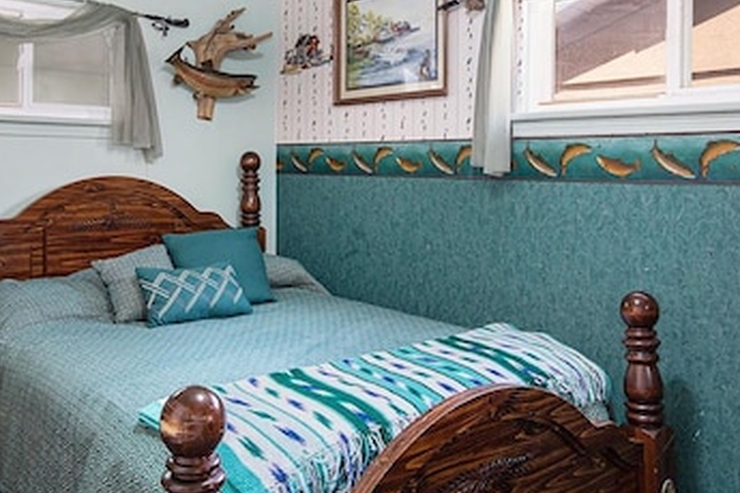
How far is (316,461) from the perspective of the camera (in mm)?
1645

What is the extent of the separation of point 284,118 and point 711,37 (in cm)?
234

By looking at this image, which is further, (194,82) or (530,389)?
(194,82)

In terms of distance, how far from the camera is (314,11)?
3.97m

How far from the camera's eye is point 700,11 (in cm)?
270

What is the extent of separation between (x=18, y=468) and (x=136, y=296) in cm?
93

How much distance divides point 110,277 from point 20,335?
1.71 ft

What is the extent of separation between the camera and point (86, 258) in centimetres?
342

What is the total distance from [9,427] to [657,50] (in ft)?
9.00

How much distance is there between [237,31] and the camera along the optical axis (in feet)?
13.0

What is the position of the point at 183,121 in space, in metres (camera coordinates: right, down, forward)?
(-1.04, -0.70, 3.82)

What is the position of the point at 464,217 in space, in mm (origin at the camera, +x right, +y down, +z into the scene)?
(424, -142, 3327)

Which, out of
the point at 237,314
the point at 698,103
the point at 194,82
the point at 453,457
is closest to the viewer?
the point at 453,457

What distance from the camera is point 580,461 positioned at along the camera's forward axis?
7.17 ft

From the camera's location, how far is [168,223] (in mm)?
3717

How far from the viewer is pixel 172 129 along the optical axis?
378 cm

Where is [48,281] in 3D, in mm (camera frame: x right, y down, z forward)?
(-1438, 157, 3068)

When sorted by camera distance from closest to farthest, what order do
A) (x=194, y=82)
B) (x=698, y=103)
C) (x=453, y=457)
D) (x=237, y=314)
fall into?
(x=453, y=457) → (x=698, y=103) → (x=237, y=314) → (x=194, y=82)

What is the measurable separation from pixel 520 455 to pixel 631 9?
1876 mm

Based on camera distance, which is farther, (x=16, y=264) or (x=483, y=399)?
(x=16, y=264)

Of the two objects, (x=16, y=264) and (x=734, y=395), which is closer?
(x=734, y=395)

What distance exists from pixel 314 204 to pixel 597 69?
171 cm

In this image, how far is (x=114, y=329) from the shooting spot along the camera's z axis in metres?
2.80
